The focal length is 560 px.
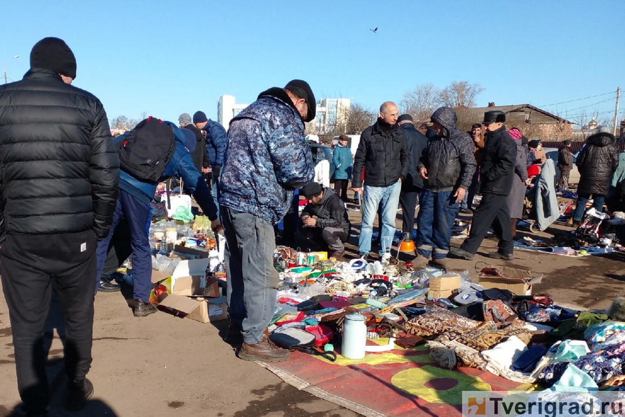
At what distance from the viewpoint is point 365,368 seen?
410 centimetres

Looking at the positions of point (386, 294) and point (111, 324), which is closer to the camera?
point (111, 324)

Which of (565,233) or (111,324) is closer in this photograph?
(111,324)

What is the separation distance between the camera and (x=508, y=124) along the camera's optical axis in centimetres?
3539

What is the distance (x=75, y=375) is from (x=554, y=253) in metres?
7.74

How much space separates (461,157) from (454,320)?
3175 millimetres

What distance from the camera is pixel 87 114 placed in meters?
3.09

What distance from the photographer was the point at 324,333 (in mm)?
4641

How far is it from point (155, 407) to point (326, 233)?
4.65m

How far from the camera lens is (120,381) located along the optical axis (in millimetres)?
3849

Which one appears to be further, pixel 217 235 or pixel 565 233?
pixel 565 233

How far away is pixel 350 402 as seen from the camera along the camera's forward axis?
3.55m

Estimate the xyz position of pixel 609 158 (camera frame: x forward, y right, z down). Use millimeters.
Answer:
(11000, 5792, -982)

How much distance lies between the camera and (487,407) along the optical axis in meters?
3.51

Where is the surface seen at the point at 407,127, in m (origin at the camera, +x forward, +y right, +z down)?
(8.95, 1.51, -1.30)

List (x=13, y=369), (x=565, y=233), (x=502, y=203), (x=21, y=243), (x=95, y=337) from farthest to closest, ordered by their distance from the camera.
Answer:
(x=565, y=233) > (x=502, y=203) > (x=95, y=337) > (x=13, y=369) > (x=21, y=243)

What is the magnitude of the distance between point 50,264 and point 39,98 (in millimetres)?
898

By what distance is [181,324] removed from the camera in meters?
5.08

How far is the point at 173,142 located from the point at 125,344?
181 centimetres

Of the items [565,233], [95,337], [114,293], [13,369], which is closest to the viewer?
[13,369]

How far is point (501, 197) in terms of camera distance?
798 centimetres

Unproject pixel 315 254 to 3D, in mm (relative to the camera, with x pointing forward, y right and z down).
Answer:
(7570, 41, 620)

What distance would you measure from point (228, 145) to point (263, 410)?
1.84m
